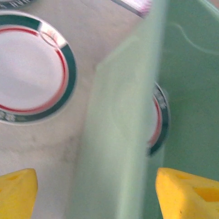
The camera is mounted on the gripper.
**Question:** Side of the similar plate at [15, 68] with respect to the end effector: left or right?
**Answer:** left

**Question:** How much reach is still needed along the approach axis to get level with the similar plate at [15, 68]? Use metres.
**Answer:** 0.219 metres

